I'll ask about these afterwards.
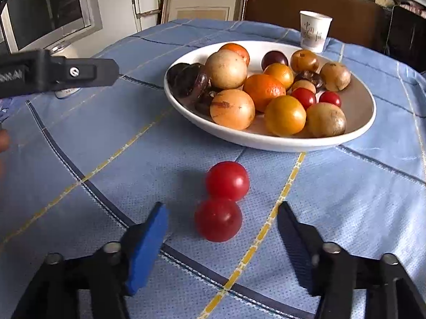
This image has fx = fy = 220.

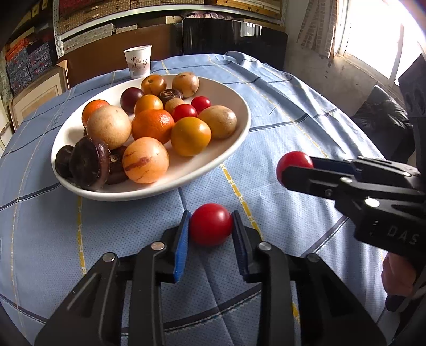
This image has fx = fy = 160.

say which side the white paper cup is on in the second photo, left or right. left
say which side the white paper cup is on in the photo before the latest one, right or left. right
